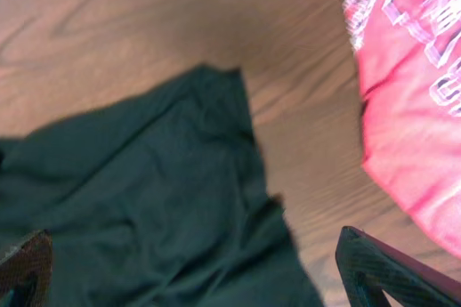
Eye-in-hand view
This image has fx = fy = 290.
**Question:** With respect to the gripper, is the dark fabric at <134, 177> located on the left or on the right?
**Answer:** Hmm, left.

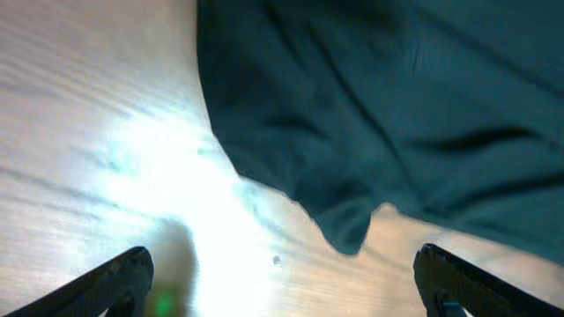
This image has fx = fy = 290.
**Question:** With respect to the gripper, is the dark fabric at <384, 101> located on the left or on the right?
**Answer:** Hmm, right.

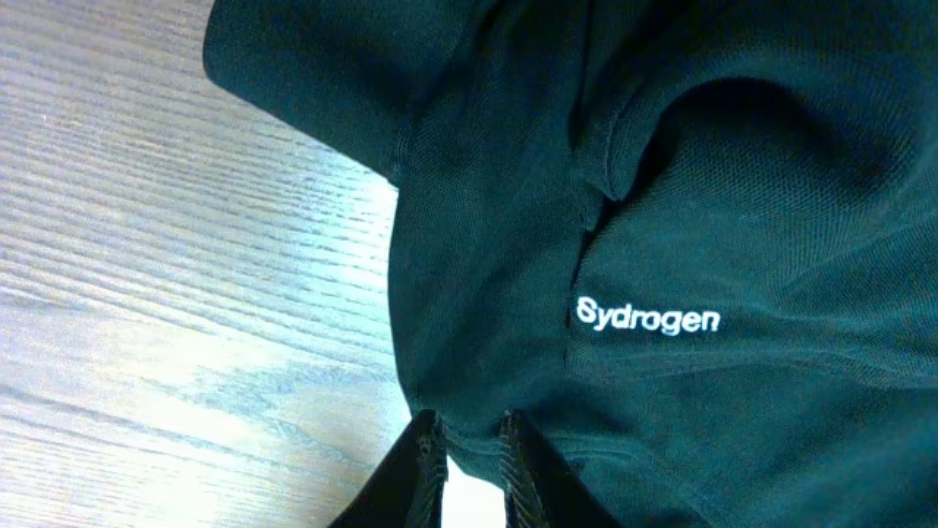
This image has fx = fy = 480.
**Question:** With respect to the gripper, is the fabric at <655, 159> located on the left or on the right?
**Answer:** Hmm, right.

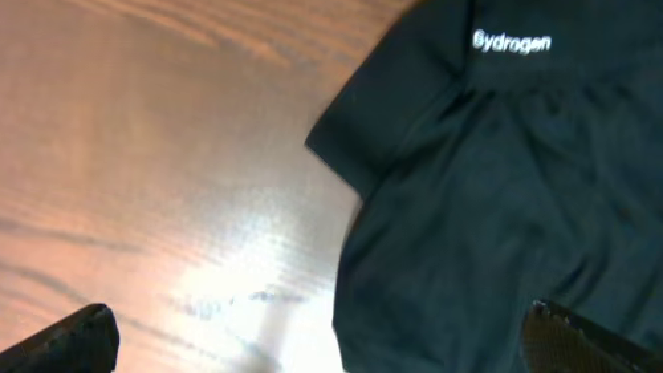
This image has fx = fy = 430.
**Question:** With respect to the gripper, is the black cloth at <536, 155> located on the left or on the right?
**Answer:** Hmm, right.

